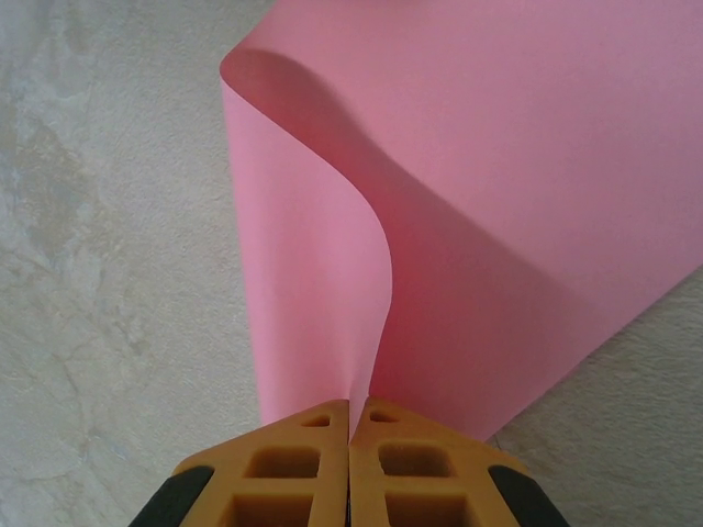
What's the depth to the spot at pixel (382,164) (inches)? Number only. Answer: 3.4
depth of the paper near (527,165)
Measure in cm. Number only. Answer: 7.5
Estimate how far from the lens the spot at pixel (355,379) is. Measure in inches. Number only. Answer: 3.8
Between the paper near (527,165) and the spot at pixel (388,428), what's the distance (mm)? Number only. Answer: 52
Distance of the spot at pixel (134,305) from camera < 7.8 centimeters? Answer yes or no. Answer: No.
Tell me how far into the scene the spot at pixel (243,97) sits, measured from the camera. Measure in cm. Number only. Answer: 10.4
